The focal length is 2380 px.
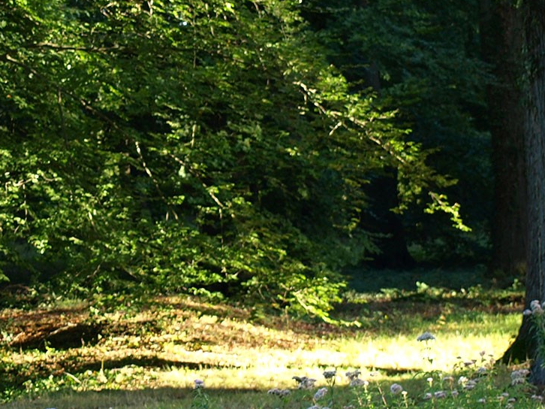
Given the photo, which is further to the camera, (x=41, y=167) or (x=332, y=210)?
(x=332, y=210)

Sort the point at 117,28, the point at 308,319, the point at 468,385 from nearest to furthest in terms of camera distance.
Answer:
1. the point at 468,385
2. the point at 117,28
3. the point at 308,319

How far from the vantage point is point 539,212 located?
2211cm

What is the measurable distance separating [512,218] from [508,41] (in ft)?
22.4

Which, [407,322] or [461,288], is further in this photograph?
[461,288]

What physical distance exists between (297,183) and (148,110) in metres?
8.95

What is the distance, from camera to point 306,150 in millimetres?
27867

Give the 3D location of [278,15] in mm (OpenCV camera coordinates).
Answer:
(77, -2272, 28713)

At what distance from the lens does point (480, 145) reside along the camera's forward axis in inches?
2567

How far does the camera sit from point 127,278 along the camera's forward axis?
28.9m

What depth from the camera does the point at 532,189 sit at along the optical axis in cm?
2270

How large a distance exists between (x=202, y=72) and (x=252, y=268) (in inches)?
102

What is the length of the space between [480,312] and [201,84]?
466 inches

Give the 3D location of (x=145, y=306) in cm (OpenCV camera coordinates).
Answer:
(-155, 124, 2902)

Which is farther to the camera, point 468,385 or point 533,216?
point 533,216

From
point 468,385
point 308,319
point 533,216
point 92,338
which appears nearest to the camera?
point 468,385

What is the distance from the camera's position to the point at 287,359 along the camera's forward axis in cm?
3014

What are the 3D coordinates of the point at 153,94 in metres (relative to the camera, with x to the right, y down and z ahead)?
(-1.36, -1.26, 27.32)

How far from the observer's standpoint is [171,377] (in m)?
27.1

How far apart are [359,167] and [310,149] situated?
3.97 feet

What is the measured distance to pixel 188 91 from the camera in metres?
27.4

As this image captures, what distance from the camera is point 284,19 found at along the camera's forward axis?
94.1 feet

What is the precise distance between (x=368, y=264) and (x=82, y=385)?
116 feet
